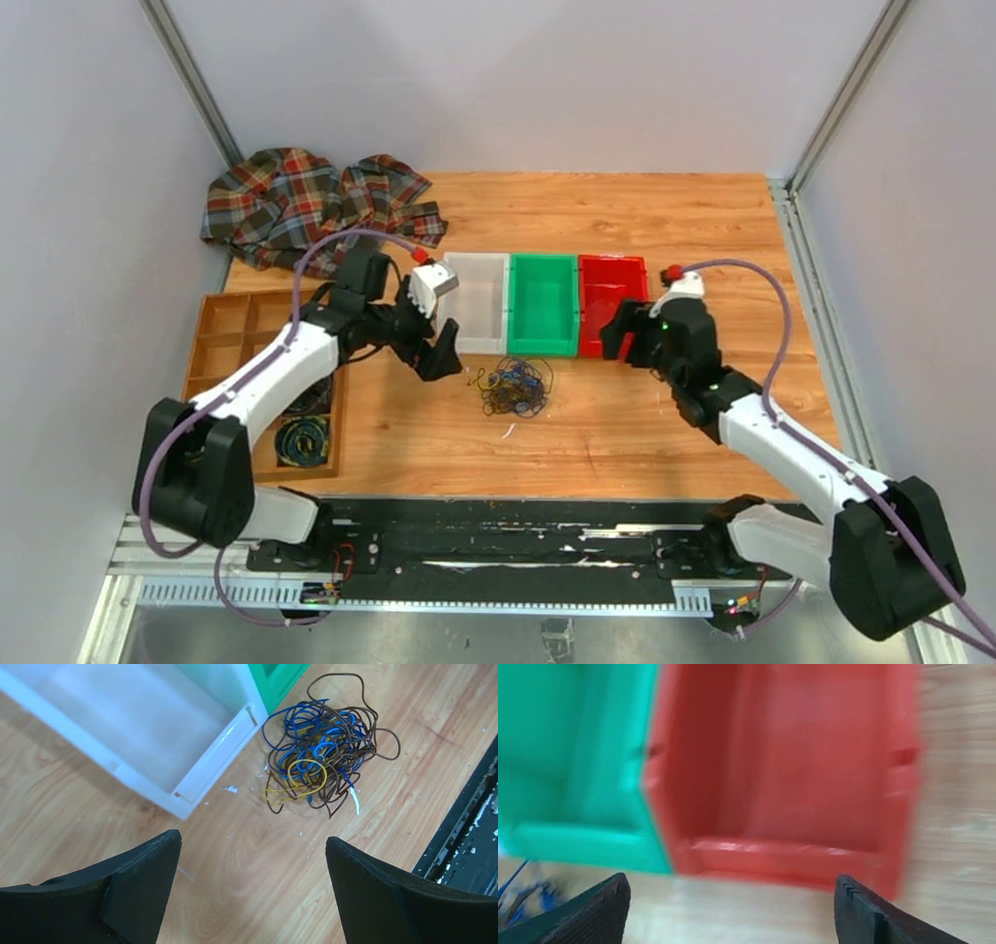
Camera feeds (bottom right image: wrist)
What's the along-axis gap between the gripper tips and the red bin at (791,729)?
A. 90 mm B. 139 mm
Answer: B
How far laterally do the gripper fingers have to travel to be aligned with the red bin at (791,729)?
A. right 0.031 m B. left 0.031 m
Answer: A
